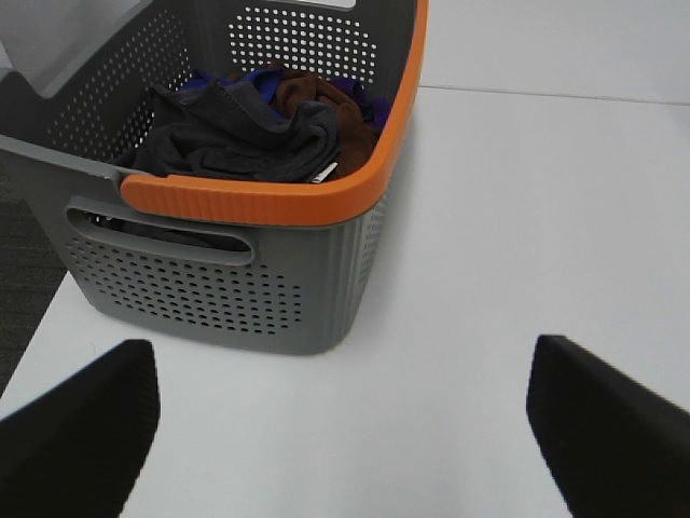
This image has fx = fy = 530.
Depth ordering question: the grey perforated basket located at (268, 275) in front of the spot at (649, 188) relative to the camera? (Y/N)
Y.
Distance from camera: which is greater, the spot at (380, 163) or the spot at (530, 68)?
The spot at (530, 68).
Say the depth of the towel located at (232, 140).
45.8 centimetres.
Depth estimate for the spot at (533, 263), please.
51.2 centimetres.
